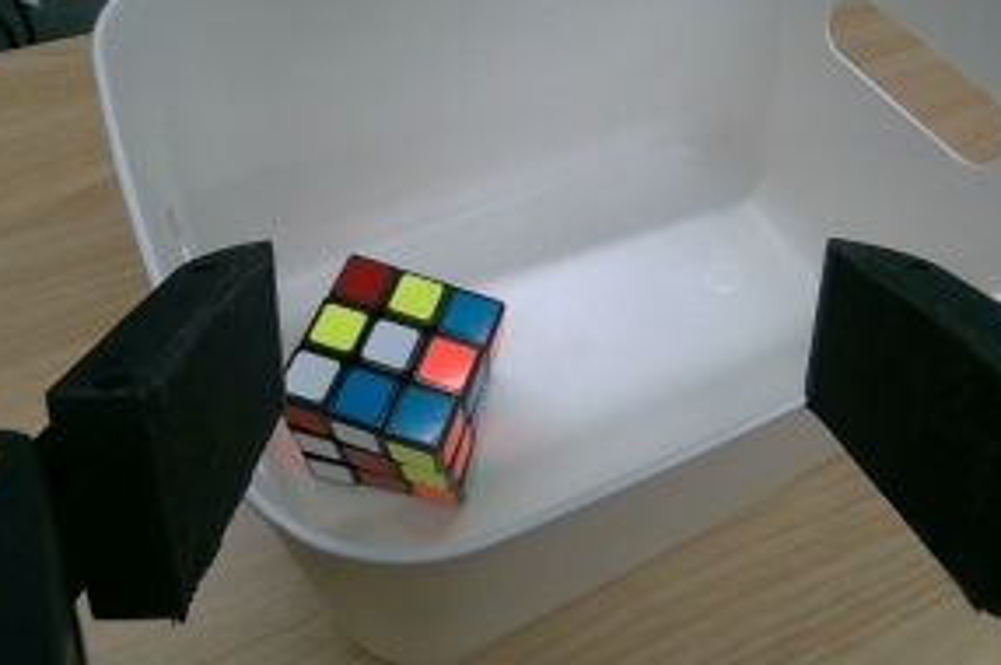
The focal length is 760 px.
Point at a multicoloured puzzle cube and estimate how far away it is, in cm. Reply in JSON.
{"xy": [397, 348], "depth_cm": 23.8}
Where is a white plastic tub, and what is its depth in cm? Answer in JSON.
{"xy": [512, 89], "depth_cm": 31.4}
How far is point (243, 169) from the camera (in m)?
0.275
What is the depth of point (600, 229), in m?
0.347
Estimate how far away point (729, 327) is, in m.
0.321
